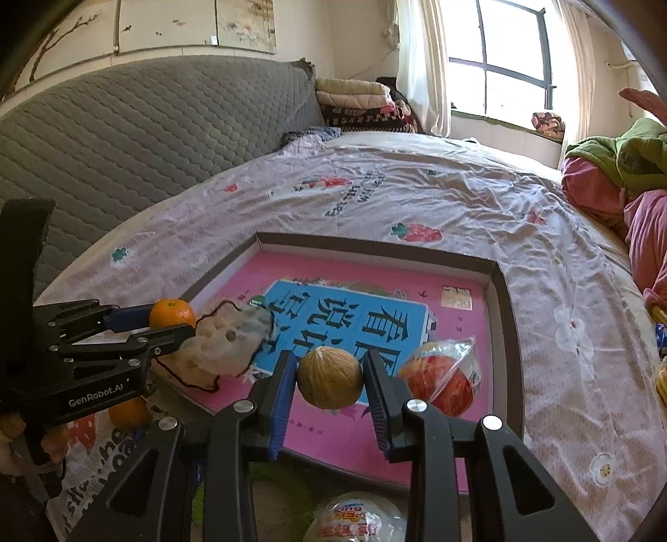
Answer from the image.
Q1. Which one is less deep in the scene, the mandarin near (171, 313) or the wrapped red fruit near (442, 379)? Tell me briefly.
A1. Closer: the wrapped red fruit

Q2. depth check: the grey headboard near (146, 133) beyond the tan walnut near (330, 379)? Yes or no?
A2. yes

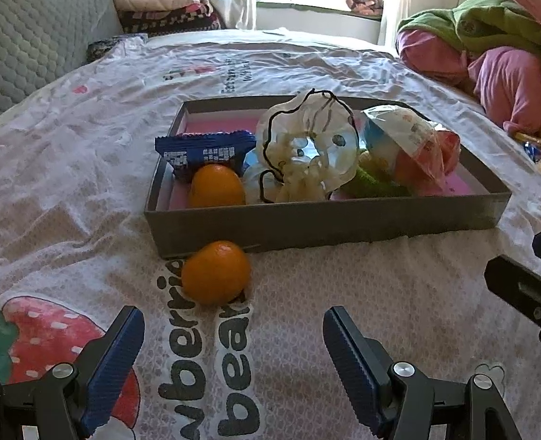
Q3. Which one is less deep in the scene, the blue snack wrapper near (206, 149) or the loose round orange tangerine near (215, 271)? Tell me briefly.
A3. Closer: the loose round orange tangerine

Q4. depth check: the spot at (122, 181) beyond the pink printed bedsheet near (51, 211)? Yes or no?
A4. yes

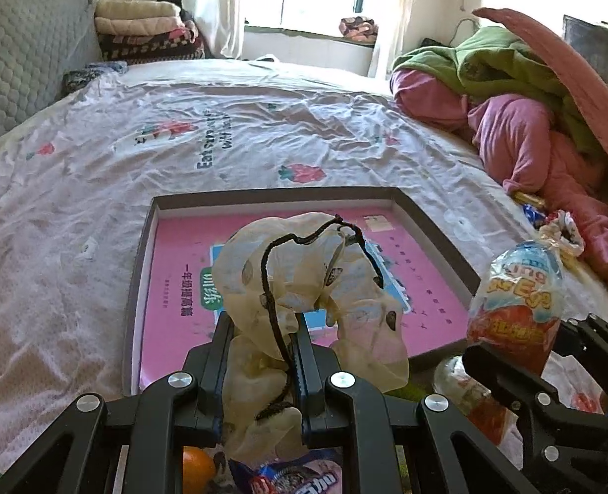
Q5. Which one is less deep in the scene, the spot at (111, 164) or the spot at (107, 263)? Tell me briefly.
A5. Closer: the spot at (107, 263)

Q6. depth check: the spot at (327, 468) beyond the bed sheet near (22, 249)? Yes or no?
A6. no

